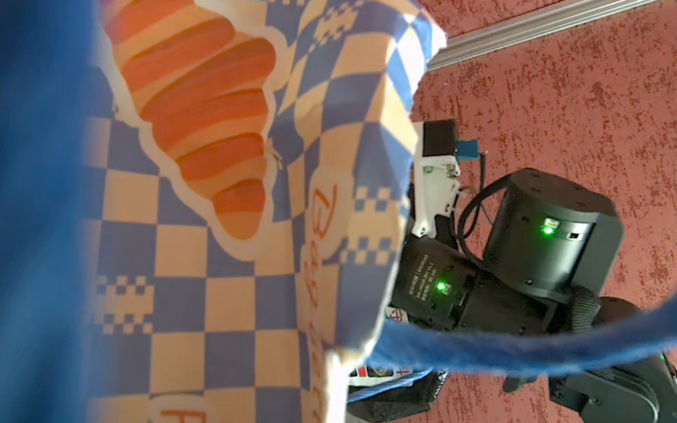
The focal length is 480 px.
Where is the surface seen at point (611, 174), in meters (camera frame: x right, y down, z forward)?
(0.441, -0.057, 0.790)

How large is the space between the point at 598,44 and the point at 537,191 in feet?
2.146

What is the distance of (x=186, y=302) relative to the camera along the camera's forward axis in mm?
141

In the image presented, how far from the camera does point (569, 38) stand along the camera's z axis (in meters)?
0.838

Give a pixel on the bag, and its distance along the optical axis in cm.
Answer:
(163, 252), 14.2 cm

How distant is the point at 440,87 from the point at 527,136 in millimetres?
186

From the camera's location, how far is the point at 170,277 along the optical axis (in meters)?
0.141

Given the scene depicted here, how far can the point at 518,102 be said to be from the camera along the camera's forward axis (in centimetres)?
86.0

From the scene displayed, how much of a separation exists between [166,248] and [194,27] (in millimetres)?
66

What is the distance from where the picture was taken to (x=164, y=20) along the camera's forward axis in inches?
5.82

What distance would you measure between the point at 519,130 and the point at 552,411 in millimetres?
439

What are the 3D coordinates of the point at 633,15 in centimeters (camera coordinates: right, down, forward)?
(48.7, -30.4, 80.2)

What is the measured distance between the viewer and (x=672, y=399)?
1.007ft

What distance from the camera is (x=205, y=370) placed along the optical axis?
13.8 centimetres

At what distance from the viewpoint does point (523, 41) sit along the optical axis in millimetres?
869
